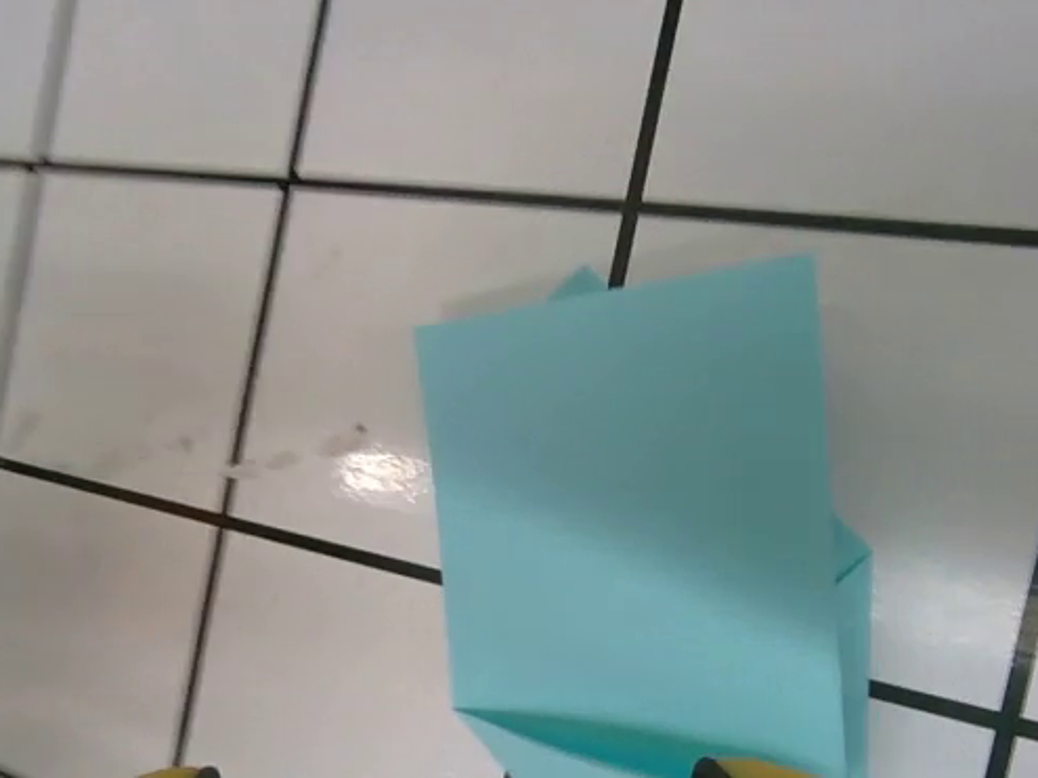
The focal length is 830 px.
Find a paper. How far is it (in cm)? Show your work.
Pixel: (657, 581)
Opposite edges: (450, 652), (866, 610)
Span in the image = sqrt((866 - 450)**2 + (652 - 610)**2) = 418 px
Physical span ~ 9.8 cm
Distance from the camera = focal length * physical span / span in the image = 830 * 9.8 / 418 = 19.5 cm
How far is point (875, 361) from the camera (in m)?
0.18
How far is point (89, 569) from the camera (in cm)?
26.2
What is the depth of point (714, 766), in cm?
8.5
